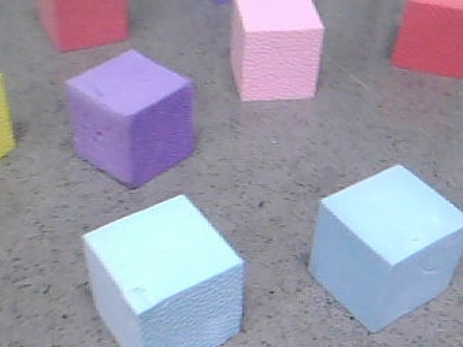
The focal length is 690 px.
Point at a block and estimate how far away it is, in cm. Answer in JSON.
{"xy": [390, 238], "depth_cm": 36.2}
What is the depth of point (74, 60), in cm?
57.7
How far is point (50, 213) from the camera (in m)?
0.449
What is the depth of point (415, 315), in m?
0.403
